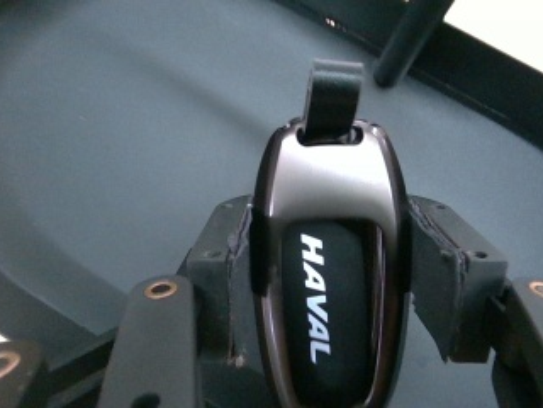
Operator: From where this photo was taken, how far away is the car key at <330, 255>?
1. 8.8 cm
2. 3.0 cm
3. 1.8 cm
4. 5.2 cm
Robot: 1
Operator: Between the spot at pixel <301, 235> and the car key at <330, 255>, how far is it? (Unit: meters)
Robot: 0.009 m.
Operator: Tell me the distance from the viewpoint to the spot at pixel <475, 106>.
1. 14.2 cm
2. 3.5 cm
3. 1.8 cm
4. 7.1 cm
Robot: 1
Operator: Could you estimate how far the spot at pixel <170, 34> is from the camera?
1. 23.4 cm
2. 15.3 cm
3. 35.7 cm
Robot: 2
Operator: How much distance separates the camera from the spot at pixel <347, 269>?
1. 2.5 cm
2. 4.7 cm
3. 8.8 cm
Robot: 3
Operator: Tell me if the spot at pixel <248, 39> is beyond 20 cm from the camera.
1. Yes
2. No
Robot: 2
